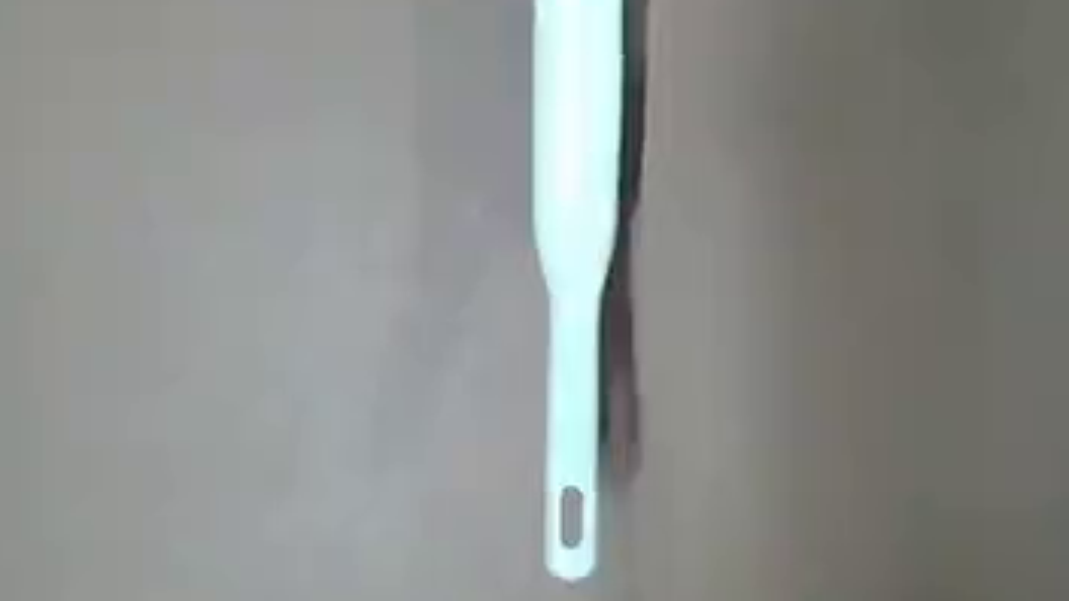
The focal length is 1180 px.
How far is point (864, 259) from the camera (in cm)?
58.6
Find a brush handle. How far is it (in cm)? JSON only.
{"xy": [575, 417], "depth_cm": 54.2}
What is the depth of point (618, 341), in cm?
59.6
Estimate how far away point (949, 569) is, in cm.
61.8
